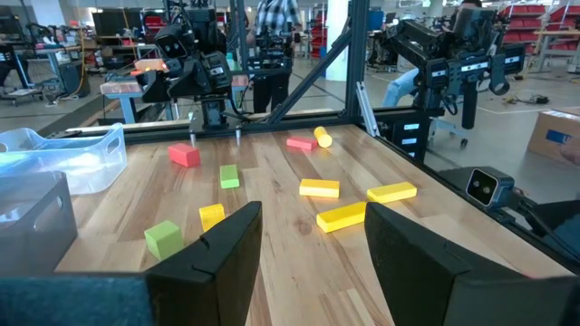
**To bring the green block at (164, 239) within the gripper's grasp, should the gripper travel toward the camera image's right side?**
no

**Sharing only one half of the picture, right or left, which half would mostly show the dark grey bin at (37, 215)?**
left

